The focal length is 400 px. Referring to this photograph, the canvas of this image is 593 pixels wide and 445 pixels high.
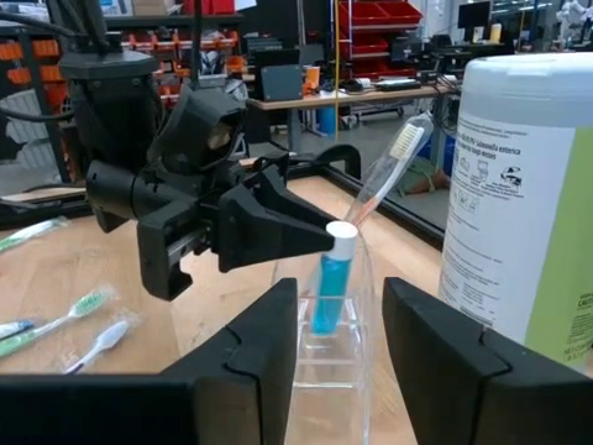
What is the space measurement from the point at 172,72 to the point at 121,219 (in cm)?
193.2

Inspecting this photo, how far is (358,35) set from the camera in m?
4.036

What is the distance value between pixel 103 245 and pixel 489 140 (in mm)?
473

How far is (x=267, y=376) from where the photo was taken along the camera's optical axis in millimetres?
63

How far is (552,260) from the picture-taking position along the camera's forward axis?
23.0cm

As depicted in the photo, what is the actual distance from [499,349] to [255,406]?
4.1 centimetres

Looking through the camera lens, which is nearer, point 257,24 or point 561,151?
point 561,151

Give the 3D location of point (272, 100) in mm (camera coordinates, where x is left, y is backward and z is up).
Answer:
(134, -2225, 675)

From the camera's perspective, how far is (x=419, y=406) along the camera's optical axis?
0.267ft

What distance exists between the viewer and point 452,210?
271 mm

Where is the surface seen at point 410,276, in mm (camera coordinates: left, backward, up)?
(-120, -419, -57)

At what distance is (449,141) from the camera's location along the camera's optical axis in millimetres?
3138

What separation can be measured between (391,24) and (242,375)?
15.140ft

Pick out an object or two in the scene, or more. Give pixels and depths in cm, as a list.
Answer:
- toothbrushing station [329, 370]: 29.8 cm
- wrapped toothbrush [389, 167]: 32.8 cm
- small blue bottle [334, 283]: 28.8 cm

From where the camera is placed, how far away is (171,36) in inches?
78.48

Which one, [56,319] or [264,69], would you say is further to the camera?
[264,69]

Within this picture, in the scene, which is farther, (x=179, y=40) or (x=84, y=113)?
(x=179, y=40)

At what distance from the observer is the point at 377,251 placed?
0.471 meters
